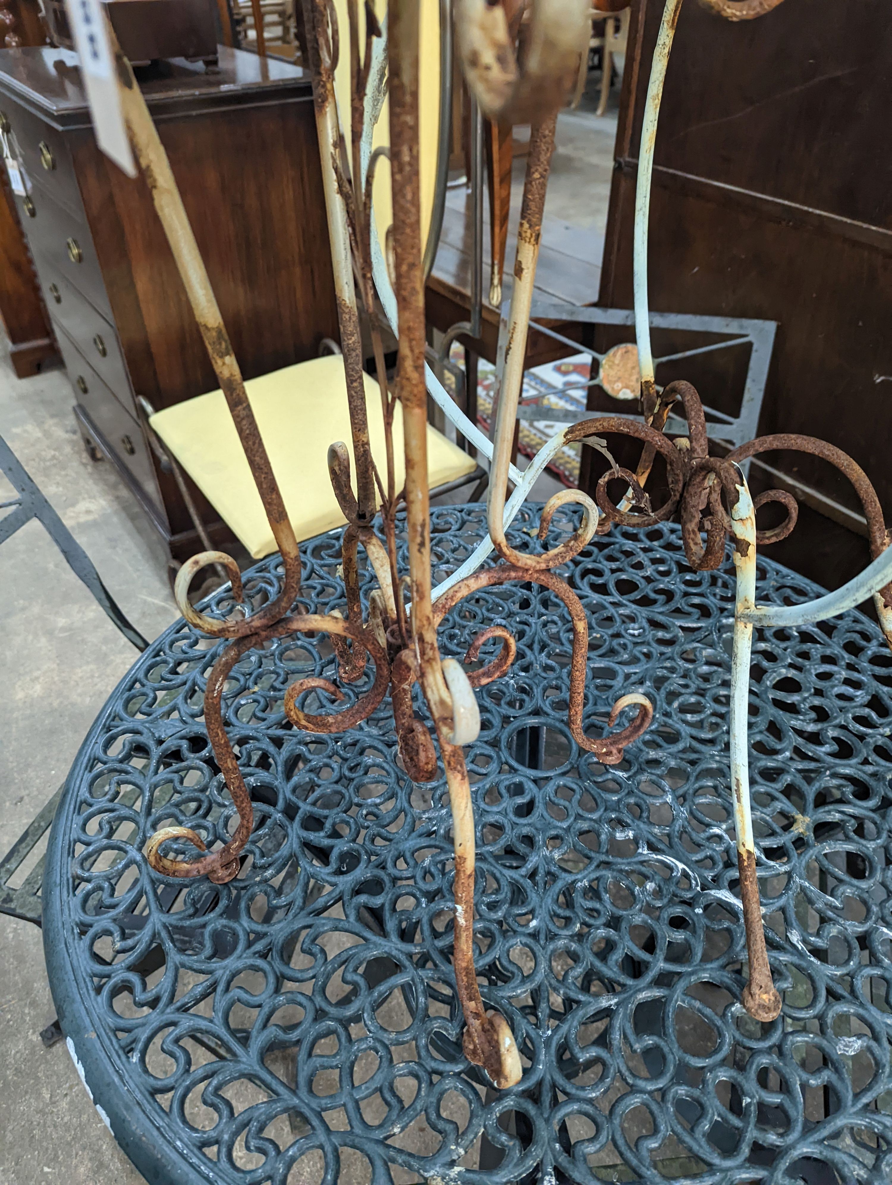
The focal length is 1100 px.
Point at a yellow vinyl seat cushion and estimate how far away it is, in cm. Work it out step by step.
Position in the image: (289, 447)
Edge pixels: (171, 451), (467, 454)
Size in the image = sqrt((467 - 171)^2 + (454 - 451)^2) = 296 px
True size: about 34.7 cm
Distance from the camera = focal length * true size / size in the image = 1100 * 34.7 / 296 = 129.0 cm
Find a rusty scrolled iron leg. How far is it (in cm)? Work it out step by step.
Position in the image: (226, 754)
Edge pixels: (169, 875), (342, 621)
Size in the image = sqrt((342 - 169)^2 + (875 - 621)^2) = 307 px
True size: about 20.0 cm
Distance from the camera = focal length * true size / size in the image = 1100 * 20.0 / 307 = 71.7 cm
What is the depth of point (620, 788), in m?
0.819
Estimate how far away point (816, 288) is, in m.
1.077
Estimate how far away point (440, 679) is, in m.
0.600
